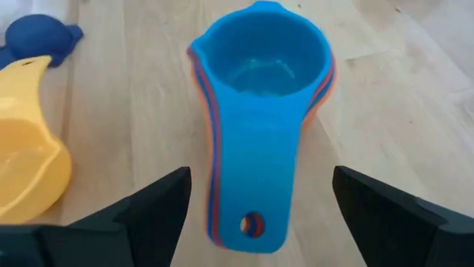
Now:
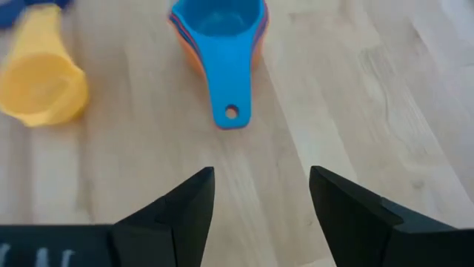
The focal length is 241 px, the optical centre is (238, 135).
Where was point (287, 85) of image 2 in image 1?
[359, 156]
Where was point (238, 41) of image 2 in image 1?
[303, 100]
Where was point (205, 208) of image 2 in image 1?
on the gripper
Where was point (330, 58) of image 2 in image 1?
[412, 114]
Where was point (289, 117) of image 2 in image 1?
hidden
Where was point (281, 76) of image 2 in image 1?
[347, 143]
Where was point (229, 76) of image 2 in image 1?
[295, 161]
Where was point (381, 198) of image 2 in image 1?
on the gripper
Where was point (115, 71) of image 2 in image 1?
[113, 140]
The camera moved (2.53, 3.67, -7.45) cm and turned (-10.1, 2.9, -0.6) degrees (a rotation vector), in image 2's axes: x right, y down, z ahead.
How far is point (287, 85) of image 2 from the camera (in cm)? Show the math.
Match in image 1: (359, 156)
Lens distortion: small
Without the rotation = (359, 156) rotated by (10.1, -2.9, 0.6) degrees = (344, 115)
Disparity in x = 344 − 287 = 57 px
Pixels from centre = 344 − 238 = 106 px
Depth = (focal length × move right − pixels from centre × move ahead) ÷ disparity = (241 × 2.53 − 106 × (-7.45)) ÷ 57 = (609.73 − (-789.7)) ÷ 57 = 1399.43 ÷ 57 = 24.6 cm
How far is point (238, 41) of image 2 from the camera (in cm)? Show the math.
Match in image 1: (303, 100)
Lens distortion: small
Without the rotation = (303, 100) rotated by (10.1, -2.9, 0.6) degrees = (293, 56)
Disparity in x = 293 − 238 = 55 px
Pixels from centre = 293 − 238 = 55 px
Depth = (focal length × move right − pixels from centre × move ahead) ÷ disparity = (241 × 2.53 − 55 × (-7.45)) ÷ 55 = (609.73 − (-409.75)) ÷ 55 = 1019.48 ÷ 55 = 18.5 cm
